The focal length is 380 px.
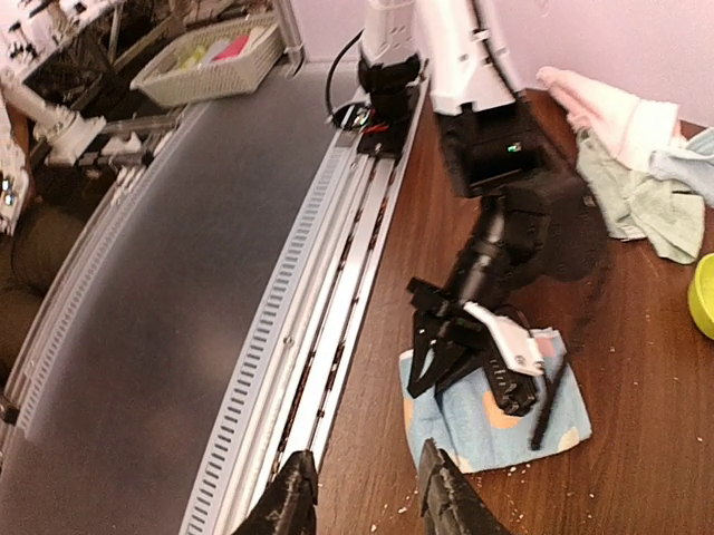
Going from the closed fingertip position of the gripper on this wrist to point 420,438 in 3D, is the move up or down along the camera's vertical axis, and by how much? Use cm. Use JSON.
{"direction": "down", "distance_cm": 10.5}

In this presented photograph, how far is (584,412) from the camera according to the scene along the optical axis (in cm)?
30.9

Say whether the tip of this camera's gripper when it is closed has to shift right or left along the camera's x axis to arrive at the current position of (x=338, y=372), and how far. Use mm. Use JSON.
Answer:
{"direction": "left", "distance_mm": 27}

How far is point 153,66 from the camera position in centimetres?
70.6

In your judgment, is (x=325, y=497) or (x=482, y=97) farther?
(x=325, y=497)

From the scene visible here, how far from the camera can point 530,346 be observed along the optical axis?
26.9cm

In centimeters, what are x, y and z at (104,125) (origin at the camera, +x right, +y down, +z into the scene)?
(-63.9, -34.6, 74.1)

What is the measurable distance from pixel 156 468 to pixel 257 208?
1.223ft

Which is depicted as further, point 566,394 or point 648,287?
point 648,287

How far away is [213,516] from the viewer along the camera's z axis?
315mm

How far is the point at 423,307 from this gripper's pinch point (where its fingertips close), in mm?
238

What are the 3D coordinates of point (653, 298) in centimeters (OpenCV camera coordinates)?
(35.4, 4.0, 36.6)

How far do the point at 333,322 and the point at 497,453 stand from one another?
0.732ft

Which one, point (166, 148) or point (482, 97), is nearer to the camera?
point (482, 97)

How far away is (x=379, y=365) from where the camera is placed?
38.6cm

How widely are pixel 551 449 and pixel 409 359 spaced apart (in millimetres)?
169

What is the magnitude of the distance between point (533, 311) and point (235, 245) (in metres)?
0.39

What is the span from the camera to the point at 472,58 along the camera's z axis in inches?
9.64

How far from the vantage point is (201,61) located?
0.73 meters

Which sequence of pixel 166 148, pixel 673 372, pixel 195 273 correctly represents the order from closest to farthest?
pixel 673 372, pixel 195 273, pixel 166 148

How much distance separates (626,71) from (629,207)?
14.81 inches

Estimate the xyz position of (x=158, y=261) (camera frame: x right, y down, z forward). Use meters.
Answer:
(-0.302, -0.006, 0.506)

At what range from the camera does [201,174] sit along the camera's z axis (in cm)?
59.4

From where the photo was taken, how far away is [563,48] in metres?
0.57

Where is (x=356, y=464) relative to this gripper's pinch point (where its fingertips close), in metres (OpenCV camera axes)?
(-0.008, 0.140, 0.243)

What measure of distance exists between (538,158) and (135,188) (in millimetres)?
663

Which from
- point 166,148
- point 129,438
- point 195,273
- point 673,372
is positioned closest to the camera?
point 673,372
